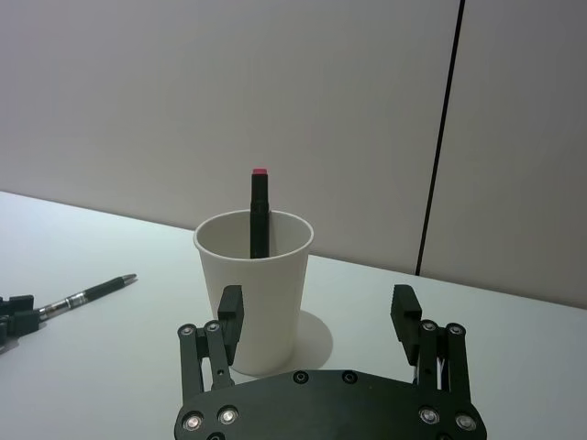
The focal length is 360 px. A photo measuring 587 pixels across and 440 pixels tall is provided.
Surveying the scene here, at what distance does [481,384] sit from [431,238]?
16.9 cm

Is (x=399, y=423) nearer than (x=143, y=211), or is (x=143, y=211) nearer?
(x=399, y=423)

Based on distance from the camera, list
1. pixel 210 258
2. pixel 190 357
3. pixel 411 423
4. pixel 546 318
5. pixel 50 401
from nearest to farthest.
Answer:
pixel 411 423 → pixel 190 357 → pixel 210 258 → pixel 50 401 → pixel 546 318

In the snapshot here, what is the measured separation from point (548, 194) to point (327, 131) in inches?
9.12

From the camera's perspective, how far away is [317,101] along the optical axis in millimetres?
398

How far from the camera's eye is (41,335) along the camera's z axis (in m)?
0.320

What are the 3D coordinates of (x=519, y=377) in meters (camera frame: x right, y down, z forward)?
(0.182, 0.128, 0.289)

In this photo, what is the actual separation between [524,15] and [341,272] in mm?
305

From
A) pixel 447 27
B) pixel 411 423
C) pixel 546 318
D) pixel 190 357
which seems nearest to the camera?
pixel 411 423

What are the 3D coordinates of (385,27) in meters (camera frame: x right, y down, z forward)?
(0.088, -0.187, 0.346)

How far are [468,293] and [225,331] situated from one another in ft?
1.084

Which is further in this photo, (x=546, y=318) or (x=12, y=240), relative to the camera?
(x=12, y=240)

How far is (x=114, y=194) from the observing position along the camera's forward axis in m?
0.568

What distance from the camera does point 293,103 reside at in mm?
408

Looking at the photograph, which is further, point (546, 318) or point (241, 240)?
point (546, 318)

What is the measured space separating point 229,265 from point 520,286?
337 millimetres

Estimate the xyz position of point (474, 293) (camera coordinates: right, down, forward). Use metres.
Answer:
(0.197, 0.081, 0.394)

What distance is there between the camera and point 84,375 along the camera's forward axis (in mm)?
281

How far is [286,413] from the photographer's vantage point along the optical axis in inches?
4.10

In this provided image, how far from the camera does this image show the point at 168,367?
11.44 inches

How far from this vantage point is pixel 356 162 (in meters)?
0.409

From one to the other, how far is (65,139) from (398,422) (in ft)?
2.054

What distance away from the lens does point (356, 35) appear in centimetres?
35.8
